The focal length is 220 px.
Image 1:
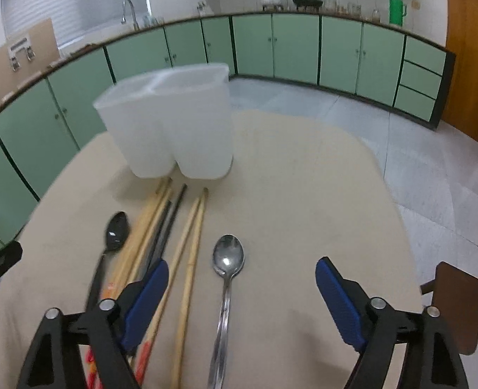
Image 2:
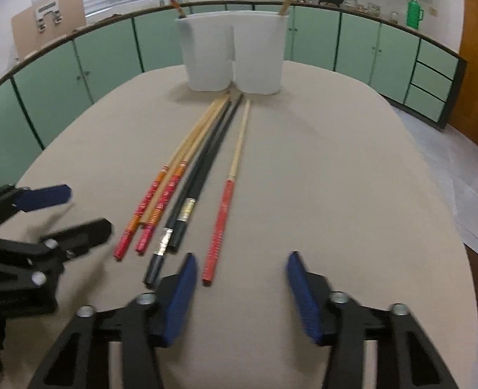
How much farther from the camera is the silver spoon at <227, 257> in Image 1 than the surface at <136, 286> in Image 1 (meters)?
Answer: 0.10 m.
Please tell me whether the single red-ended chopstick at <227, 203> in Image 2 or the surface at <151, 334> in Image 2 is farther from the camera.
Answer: The single red-ended chopstick at <227, 203> in Image 2.
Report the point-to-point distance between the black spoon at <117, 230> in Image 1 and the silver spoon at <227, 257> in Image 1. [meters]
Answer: 0.13 m.
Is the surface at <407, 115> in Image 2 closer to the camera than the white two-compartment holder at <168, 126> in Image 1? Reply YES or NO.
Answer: NO.
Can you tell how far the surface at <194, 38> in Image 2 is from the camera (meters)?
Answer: 0.23 m.
